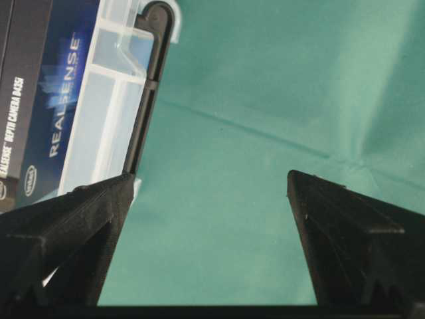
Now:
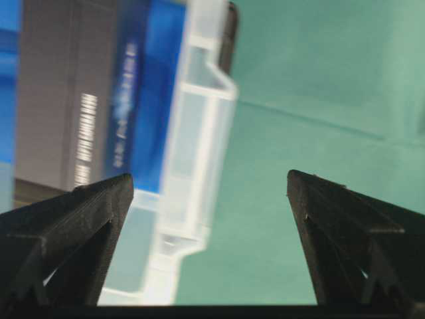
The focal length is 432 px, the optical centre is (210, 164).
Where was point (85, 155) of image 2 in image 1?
[10, 136]
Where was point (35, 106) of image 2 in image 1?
out of view
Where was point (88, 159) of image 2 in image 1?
[12, 140]
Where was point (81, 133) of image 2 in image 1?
[10, 115]
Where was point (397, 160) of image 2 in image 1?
[342, 179]
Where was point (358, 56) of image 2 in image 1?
[306, 73]
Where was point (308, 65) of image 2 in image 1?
[258, 79]
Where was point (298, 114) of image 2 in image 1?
[247, 126]
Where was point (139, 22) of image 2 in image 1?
[85, 19]
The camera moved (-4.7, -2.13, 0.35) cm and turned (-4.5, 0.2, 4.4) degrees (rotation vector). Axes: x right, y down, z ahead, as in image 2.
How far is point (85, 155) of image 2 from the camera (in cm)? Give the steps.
In image 1: (10, 136)
Lens distortion: small
Without the rotation = (10, 136) rotated by (4.5, -0.2, -4.4) degrees = (4, 117)
Parallax in x = 4 - 85 = -81 px
Pixels from centre = 4 - 210 = -206 px
Depth = (focal length * move right - pixels from centre * move ahead) / parallax = (432 * (-4.7) - (-206) * 0.35) / (-81) = (-2030.4 - (-72.1)) / (-81) = -1958.3 / (-81) = 24.2 cm
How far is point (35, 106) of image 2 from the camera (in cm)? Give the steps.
In image 1: out of view, so can't triangulate
Depth ~ 24.2 cm
